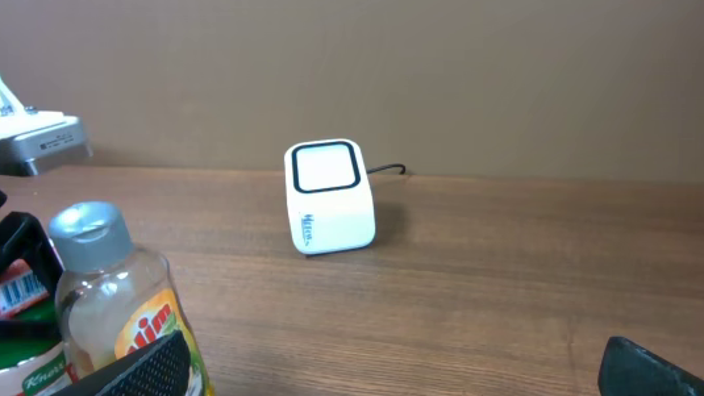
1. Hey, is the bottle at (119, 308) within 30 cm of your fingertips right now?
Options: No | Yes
Yes
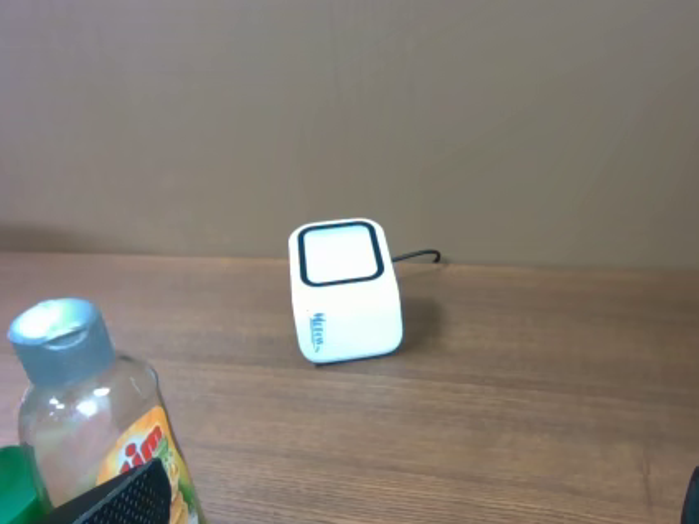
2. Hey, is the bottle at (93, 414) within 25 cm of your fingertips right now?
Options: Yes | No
Yes
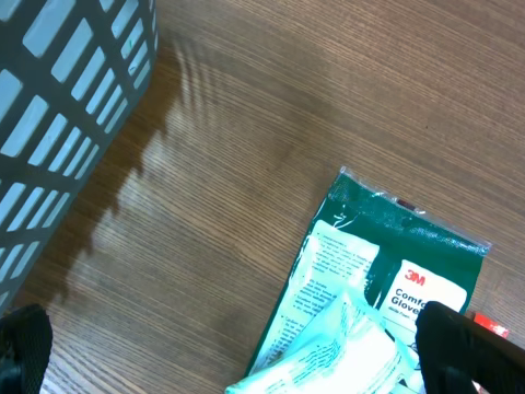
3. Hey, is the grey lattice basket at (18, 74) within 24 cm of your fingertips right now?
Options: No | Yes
Yes
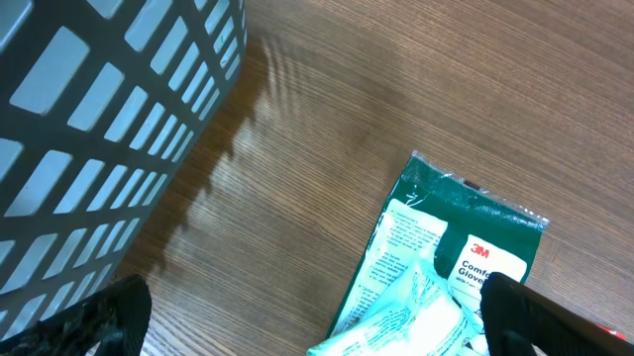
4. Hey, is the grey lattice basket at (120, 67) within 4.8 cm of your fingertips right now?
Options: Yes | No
No
